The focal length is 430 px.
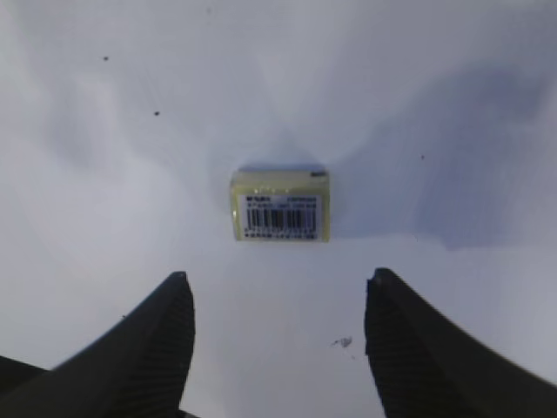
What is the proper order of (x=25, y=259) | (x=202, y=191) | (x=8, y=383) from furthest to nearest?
(x=8, y=383) > (x=25, y=259) > (x=202, y=191)

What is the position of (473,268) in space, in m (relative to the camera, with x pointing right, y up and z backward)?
(0.069, -0.027, -0.153)

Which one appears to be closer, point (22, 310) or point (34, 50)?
point (34, 50)

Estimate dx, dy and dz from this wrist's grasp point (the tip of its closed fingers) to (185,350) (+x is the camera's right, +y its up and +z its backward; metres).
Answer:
(-0.023, -0.015, 0.011)

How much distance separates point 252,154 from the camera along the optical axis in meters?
0.14

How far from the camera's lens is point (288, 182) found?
0.449 feet

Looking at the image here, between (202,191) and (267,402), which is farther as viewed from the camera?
(267,402)

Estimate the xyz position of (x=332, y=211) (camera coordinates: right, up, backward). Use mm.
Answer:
(18, -7, -149)

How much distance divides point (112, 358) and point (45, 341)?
15.6cm

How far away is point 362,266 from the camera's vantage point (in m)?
0.16

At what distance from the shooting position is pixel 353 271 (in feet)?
0.53

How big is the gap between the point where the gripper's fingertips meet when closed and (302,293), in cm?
5.0

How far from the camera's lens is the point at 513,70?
0.12 m

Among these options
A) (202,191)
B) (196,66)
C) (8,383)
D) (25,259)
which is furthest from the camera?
(8,383)

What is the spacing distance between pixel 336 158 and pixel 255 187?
0.03 m

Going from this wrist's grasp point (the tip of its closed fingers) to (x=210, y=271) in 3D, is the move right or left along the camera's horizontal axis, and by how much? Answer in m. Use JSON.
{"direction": "left", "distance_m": 0.027}

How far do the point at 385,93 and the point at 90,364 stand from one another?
10.2cm

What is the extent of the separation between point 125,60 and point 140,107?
0.049 ft

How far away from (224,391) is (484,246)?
0.13 meters

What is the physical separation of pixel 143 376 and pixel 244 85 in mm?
86

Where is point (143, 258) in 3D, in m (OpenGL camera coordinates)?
(-0.055, -0.026, -0.171)

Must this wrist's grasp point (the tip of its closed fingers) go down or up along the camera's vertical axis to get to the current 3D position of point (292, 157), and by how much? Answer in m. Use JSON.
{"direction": "up", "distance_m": 0.037}

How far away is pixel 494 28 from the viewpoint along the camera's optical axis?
0.382ft

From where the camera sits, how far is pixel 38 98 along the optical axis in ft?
0.47

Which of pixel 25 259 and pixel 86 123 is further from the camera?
pixel 25 259

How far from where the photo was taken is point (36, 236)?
0.565ft

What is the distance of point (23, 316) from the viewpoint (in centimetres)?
19.6
